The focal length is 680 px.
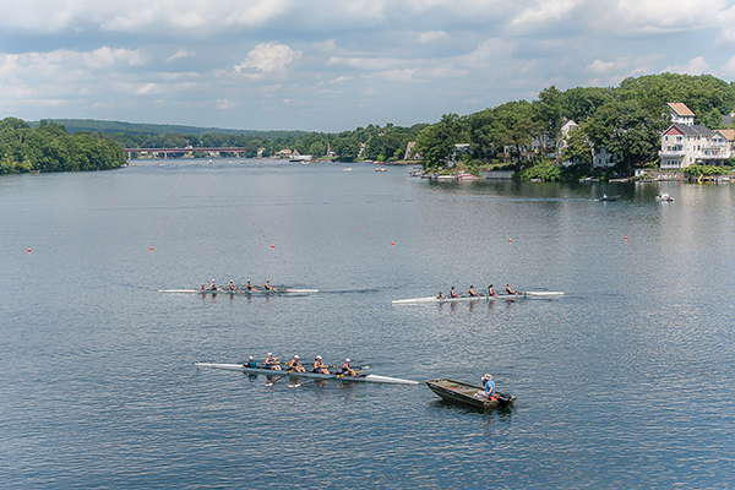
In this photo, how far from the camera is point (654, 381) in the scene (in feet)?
140

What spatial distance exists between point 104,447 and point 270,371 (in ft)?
39.2

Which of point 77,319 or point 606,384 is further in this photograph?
point 77,319

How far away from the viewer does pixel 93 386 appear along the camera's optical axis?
1709 inches

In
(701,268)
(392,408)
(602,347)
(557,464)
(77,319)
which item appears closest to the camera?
(557,464)

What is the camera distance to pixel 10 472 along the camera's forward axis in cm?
3375

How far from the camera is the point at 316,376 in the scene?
44250 mm

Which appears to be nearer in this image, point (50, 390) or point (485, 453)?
point (485, 453)

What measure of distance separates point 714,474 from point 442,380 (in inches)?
604

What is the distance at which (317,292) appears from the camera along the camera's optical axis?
217ft

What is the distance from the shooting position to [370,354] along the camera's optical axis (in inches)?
1901

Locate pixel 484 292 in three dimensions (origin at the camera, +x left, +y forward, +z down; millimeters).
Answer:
(-11143, 64750, 4492)

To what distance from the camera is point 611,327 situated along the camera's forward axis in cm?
5362

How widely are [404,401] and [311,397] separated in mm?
5905

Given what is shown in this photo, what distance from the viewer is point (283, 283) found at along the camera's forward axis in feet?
229

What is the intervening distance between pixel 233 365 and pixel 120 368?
306 inches

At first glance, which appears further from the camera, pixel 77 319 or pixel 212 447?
pixel 77 319

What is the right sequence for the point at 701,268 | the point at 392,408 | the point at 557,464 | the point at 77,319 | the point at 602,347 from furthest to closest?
the point at 701,268
the point at 77,319
the point at 602,347
the point at 392,408
the point at 557,464

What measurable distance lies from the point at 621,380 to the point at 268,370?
74.4 feet

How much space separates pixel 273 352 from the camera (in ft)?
162

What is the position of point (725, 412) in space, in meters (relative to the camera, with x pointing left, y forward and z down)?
(-20.21, 38.34, 9.43)

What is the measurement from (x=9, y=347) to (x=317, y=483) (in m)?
31.3

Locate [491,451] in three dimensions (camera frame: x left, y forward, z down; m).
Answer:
(-6.40, 35.00, 10.63)
